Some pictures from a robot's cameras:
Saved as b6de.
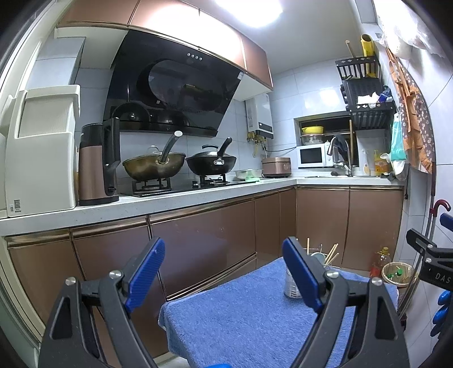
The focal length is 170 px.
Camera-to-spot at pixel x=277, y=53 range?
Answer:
1.39 m
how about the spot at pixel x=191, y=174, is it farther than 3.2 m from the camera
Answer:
no
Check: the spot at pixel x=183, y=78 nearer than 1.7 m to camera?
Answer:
yes
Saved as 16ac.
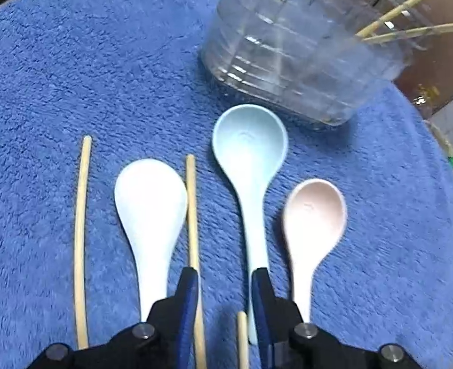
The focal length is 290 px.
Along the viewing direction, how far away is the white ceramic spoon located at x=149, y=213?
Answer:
0.15 m
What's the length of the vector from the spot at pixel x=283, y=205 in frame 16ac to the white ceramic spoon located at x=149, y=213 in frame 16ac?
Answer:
0.09 m
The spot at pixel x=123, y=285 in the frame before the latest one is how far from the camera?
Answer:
0.07 m
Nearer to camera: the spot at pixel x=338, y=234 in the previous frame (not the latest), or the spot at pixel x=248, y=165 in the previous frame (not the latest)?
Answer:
the spot at pixel x=338, y=234 in the previous frame (not the latest)
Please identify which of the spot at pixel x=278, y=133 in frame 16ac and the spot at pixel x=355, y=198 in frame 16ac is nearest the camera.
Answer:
the spot at pixel x=278, y=133 in frame 16ac
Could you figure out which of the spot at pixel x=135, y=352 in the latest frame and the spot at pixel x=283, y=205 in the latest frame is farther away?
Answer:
the spot at pixel x=283, y=205 in the latest frame
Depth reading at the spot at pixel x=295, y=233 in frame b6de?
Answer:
1.36 m
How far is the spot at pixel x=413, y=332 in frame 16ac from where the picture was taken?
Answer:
0.20 m
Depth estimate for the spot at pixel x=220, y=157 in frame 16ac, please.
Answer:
0.18 m
